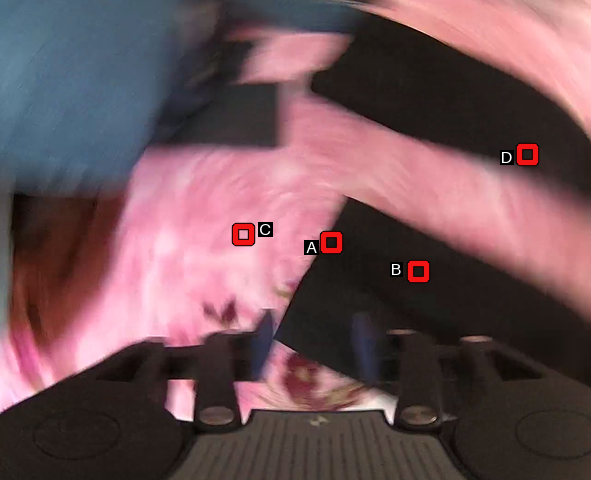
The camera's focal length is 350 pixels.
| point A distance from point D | 26.8cm |
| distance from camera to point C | 31.3cm |
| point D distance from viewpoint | 34.0cm |
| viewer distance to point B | 30.8cm |
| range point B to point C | 16.4cm |
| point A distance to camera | 31.6cm |
